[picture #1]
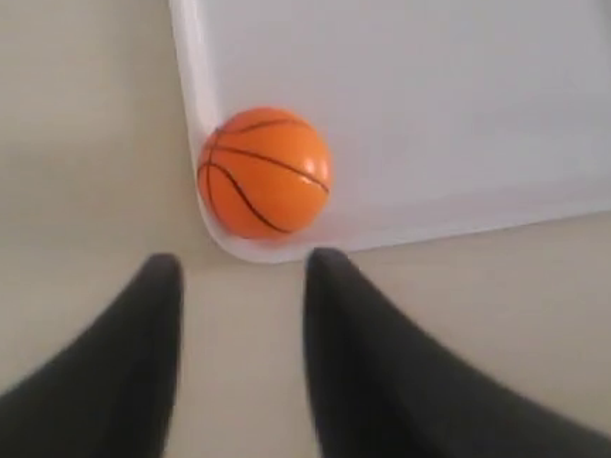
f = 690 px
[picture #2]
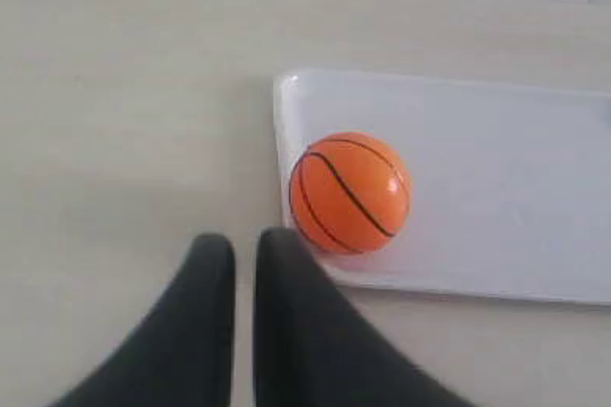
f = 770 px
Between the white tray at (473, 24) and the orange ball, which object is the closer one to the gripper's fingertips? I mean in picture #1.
the orange ball
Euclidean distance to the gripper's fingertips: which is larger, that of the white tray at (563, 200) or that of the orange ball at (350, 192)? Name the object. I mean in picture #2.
the white tray
